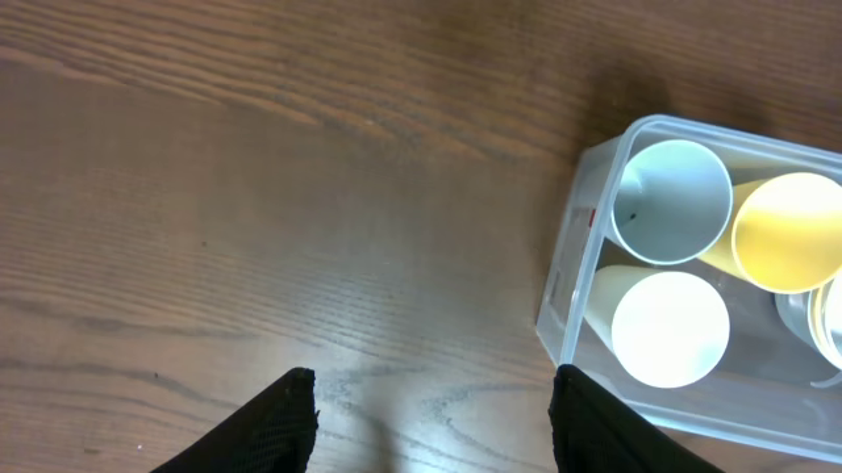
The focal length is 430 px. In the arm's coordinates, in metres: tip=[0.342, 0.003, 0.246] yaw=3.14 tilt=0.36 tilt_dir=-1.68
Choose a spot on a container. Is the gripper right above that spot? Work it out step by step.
Container: pixel (755, 405)
Where the gripper would land: (410, 248)
Gap right in the picture ≈ 0.305 m
Gap up in the picture ≈ -0.140 m
Picture right, in the arm's axes = (cos(yaw), sin(yaw)) = (cos(3.14), sin(3.14)) = (-1.000, 0.002)
Picture up, in the arm's axes = (-sin(yaw), cos(yaw)) = (-0.002, -1.000)
Move = gap right × picture right + gap up × picture up = 0.305 × (-1.000, 0.002) + (-0.140) × (-0.002, -1.000) = (-0.305, 0.141) m
New position = tip + move = (0.342, 0.003) + (-0.305, 0.141) = (0.037, 0.144) m
Length of the move = √((-0.305)² + 0.141²) = 0.336 m
Lined up (within 0.02 m)? 0.336 ≥ 0.02, so no
